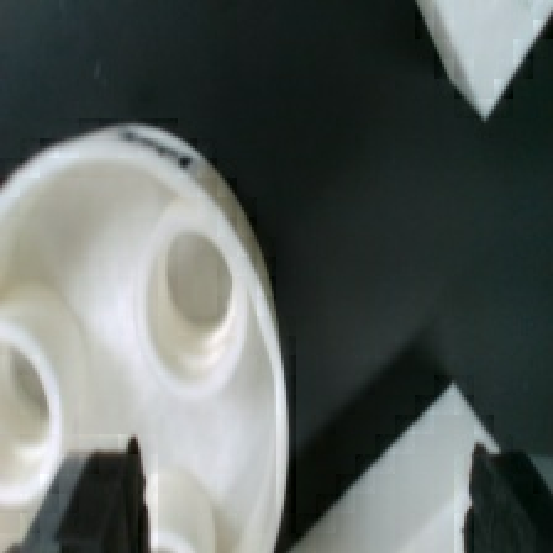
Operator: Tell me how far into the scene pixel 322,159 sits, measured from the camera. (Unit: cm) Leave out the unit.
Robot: 14
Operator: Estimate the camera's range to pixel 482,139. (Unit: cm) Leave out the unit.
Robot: 14
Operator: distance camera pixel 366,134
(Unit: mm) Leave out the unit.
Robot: 140
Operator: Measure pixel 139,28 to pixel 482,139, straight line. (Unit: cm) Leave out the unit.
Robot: 12
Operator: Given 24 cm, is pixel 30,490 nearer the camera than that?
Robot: yes
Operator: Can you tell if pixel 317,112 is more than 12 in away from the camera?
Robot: no
